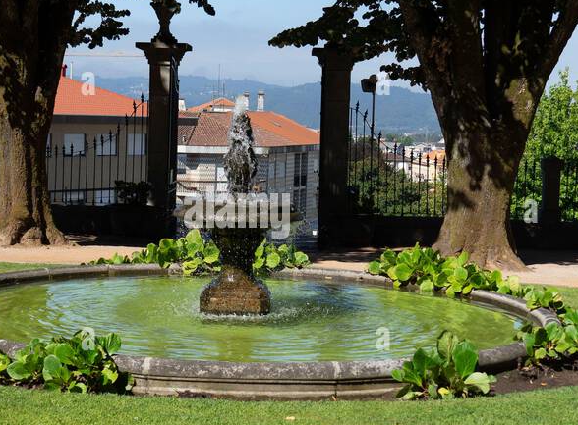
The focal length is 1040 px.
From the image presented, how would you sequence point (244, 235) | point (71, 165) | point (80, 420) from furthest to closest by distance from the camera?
point (71, 165) > point (244, 235) > point (80, 420)

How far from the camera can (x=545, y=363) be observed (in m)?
9.22

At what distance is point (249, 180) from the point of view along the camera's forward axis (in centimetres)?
1176

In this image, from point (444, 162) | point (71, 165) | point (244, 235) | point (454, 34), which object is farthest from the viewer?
point (71, 165)

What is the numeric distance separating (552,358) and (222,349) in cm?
292

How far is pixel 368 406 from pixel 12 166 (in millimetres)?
13471

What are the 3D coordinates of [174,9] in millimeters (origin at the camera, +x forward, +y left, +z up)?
(20970, 2302, 4073)

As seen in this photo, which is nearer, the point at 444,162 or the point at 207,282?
the point at 207,282

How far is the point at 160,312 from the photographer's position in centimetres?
1117

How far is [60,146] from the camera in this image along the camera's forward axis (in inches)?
1752

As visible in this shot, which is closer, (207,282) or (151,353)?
(151,353)

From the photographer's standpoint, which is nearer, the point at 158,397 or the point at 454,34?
the point at 158,397

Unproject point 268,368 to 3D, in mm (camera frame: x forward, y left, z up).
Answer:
(7786, 152, -1176)

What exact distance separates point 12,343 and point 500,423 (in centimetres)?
401

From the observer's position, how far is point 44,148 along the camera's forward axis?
19.9 meters

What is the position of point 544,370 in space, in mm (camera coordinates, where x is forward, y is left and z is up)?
(9070, -2203, -1372)

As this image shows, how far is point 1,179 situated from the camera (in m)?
19.7

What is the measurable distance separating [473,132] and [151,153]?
789 cm

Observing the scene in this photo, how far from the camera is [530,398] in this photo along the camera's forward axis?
7.78 metres

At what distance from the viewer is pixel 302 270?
47.3 feet

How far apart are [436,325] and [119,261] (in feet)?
16.7

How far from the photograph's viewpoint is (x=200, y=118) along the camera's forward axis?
5805 centimetres

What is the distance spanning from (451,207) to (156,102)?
7519mm
